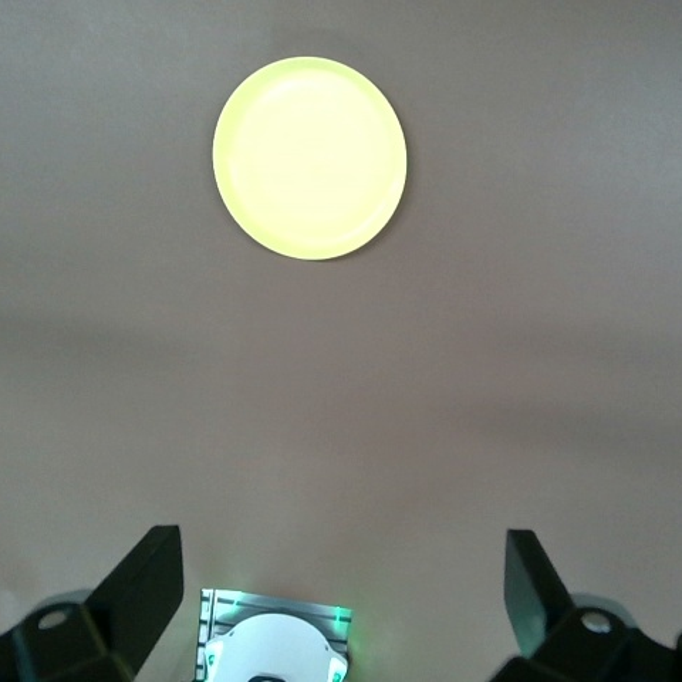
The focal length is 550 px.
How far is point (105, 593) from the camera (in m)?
0.116
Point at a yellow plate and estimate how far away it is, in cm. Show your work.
Location: (310, 158)
Edge pixels: (309, 57), (309, 259)
Apparent span = 259 - 57 = 202 px
Physical span ≈ 18.7 cm
Depth = focal length · physical span / apparent span = 550 · 18.7 / 202 = 50.9 cm
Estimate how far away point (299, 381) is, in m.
0.613
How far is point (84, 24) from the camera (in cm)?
50.7
